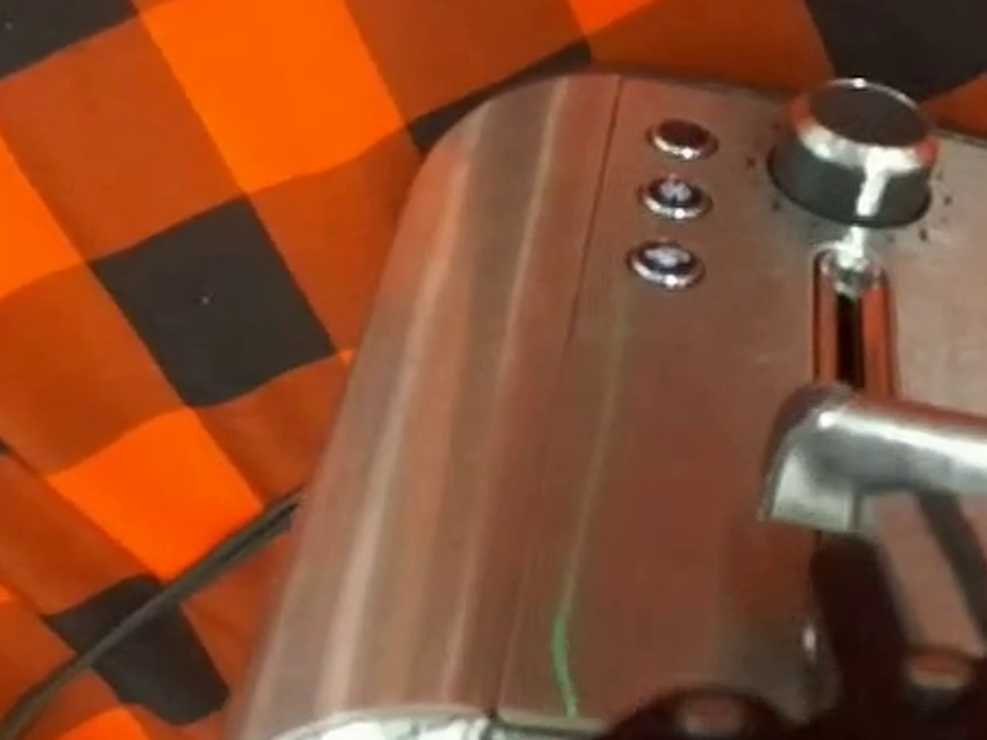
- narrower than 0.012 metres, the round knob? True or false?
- false
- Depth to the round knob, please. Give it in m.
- approximately 0.25 metres
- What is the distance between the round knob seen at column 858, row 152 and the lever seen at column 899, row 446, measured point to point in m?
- approximately 0.08 metres
